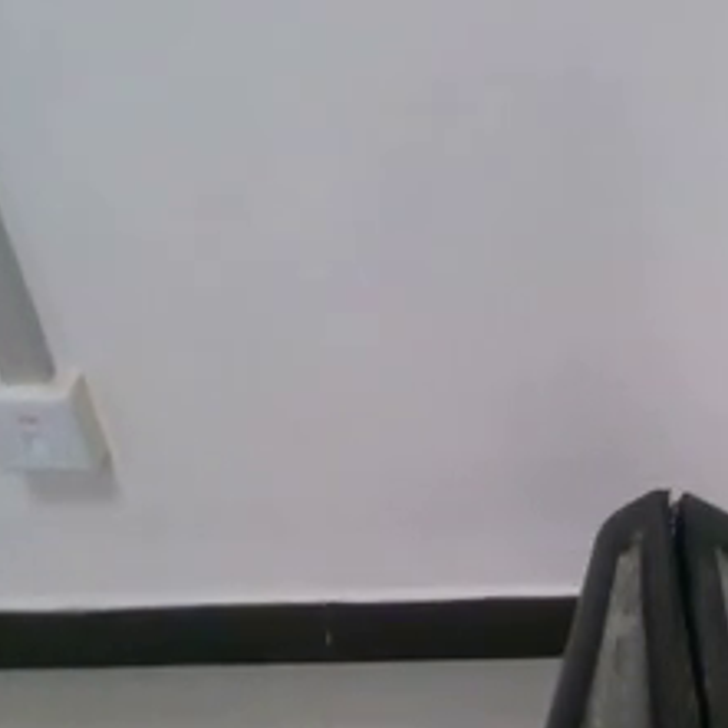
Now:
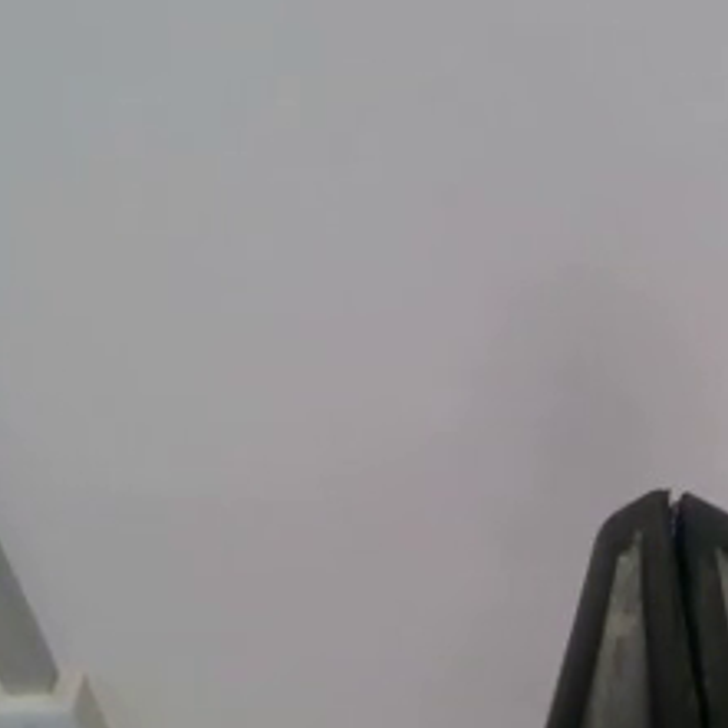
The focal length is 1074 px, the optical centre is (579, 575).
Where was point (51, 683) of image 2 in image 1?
[47, 375]
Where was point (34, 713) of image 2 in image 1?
[31, 402]
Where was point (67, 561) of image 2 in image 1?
[67, 228]
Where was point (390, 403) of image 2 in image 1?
[386, 40]
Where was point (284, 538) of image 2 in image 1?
[282, 204]
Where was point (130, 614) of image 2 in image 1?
[128, 295]
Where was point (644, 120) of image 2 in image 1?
out of view
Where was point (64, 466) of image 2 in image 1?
[65, 110]
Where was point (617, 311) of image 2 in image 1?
out of view
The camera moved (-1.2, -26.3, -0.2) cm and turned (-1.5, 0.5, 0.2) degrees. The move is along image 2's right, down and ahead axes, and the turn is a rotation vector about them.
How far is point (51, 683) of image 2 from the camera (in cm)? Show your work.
Same point in image 1: (47, 375)
Lens distortion: small
Corrected for the turn = (47, 375) rotated by (1.5, -0.5, -0.2) degrees = (32, 347)
Parallax in y = 347 − 683 = -336 px
Pixels from centre = 347 − 575 = -228 px
Depth = (focal length × move down − pixels from centre × move ahead) ÷ parallax = (1074 × (-26.3) − (-228) × (-0.2)) ÷ (-336) = (-28246.2 − 45.6) ÷ (-336) = -28291.8 ÷ (-336) = 84.2 cm
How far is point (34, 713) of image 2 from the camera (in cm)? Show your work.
Same point in image 1: (31, 402)
Lens distortion: small
Corrected for the turn = (31, 402) rotated by (1.5, -0.5, -0.2) degrees = (16, 374)
Parallax in y = 374 − 713 = -339 px
Pixels from centre = 374 − 575 = -201 px
Depth = (focal length × move down − pixels from centre × move ahead) ÷ parallax = (1074 × (-26.3) − (-201) × (-0.2)) ÷ (-339) = (-28246.2 − 40.2) ÷ (-339) = -28286.4 ÷ (-339) = 83.4 cm
